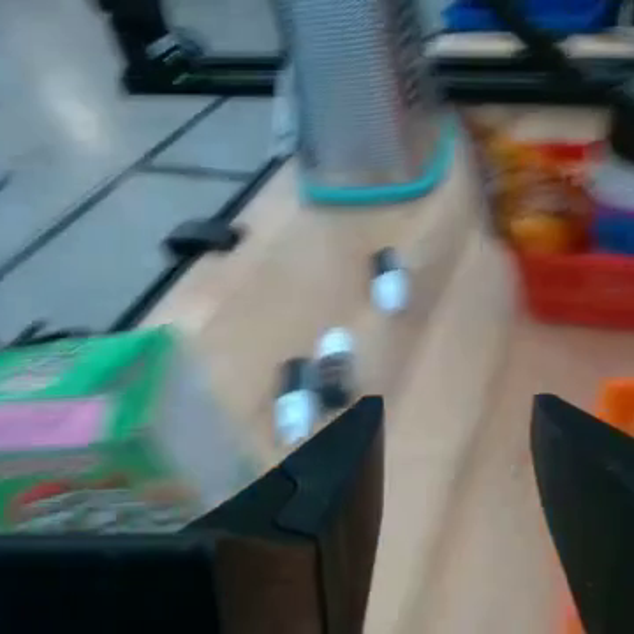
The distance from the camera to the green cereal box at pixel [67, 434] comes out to 15.2 cm.
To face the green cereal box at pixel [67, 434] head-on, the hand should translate 10.1 cm left and 2.6 cm down.
